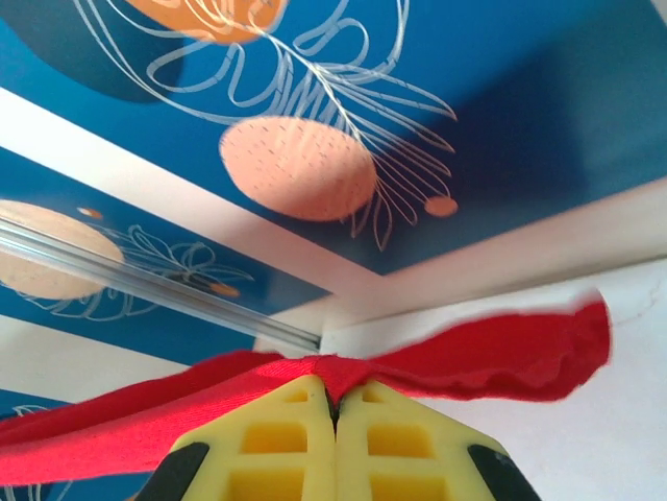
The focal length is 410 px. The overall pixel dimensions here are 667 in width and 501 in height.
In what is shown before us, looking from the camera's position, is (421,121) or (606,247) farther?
(606,247)

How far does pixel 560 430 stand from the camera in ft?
1.504

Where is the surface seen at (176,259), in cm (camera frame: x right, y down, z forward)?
(-26.9, 1.5, 70.9)

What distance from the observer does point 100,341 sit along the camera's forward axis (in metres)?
0.743

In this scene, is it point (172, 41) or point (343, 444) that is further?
point (172, 41)

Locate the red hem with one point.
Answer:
[490, 360]

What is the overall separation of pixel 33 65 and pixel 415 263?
474 millimetres

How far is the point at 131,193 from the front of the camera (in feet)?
1.752

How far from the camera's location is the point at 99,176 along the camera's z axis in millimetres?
510

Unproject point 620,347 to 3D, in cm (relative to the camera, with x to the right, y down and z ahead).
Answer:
(31.6, 10.5, 44.3)

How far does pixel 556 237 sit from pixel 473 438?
46.2cm

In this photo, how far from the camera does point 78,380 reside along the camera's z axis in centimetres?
70.6

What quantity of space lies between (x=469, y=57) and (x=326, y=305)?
0.566 meters

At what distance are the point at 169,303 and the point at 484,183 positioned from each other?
0.663m

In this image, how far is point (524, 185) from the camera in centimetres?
39.3

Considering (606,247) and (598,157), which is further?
(606,247)

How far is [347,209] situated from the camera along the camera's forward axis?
0.482 meters

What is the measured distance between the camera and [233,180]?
0.468 m
